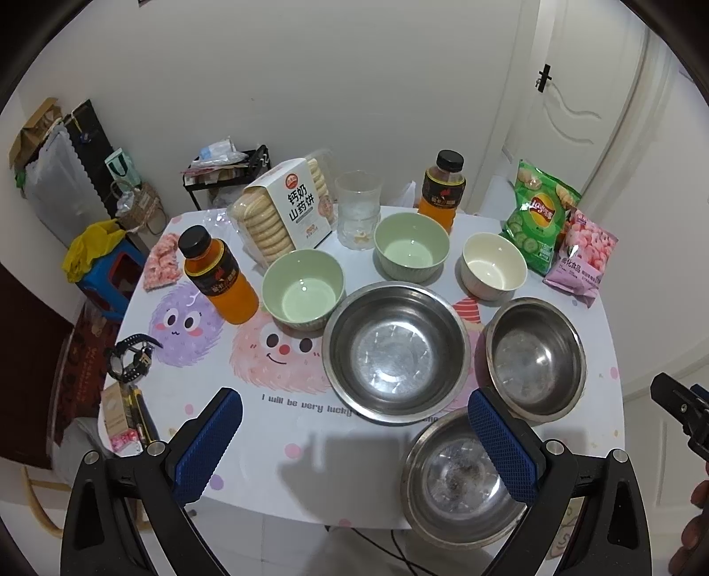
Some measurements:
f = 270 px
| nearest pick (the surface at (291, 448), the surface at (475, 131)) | The surface at (291, 448) |
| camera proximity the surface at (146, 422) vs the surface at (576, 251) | The surface at (146, 422) |
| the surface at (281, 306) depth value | 15.5 in |
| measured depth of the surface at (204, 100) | 26.9 in |
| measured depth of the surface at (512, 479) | 2.6 in |
